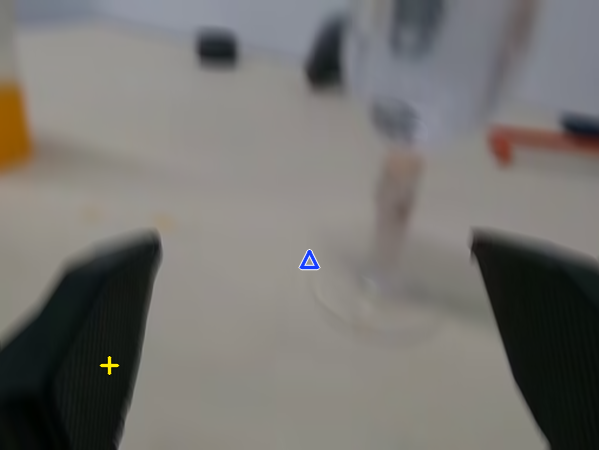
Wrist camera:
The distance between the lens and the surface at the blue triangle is 10.8 in.
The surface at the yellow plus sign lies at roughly 2.8 in from the camera.
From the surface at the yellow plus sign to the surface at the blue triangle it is 8.1 in.
